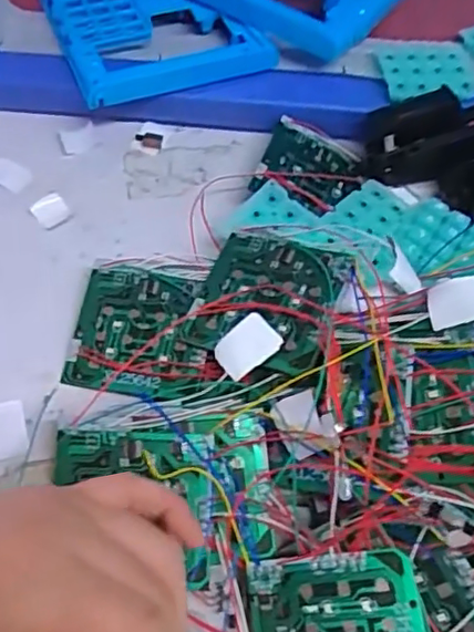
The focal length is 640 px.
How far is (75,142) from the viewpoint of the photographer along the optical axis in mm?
421

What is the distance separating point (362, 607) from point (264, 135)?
301mm

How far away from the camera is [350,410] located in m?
0.29

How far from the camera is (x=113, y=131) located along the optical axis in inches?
16.79

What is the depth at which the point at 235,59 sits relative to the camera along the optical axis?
1.369ft

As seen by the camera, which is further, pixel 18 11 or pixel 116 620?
pixel 18 11

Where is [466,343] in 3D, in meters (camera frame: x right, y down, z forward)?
(0.094, 0.012, 0.275)

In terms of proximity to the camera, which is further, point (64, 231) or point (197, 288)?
point (64, 231)

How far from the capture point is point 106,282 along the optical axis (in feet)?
1.13

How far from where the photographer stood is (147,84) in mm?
399

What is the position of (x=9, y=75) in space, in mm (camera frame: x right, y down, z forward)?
(-148, -156, 403)

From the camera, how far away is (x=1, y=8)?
431 mm

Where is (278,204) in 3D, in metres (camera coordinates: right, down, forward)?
(0.023, -0.065, 0.378)

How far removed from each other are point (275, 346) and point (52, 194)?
0.18 m

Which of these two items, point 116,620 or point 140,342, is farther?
point 140,342

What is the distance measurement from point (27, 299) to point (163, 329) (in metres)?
0.08

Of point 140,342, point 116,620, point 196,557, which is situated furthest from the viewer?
point 140,342

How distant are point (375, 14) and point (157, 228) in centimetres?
23.1

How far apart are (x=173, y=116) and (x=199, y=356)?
194 millimetres

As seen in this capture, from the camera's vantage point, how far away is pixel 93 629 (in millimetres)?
176

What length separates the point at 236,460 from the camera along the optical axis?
294 millimetres

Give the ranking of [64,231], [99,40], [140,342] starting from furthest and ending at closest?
[99,40] > [64,231] > [140,342]

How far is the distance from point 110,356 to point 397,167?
0.22 meters
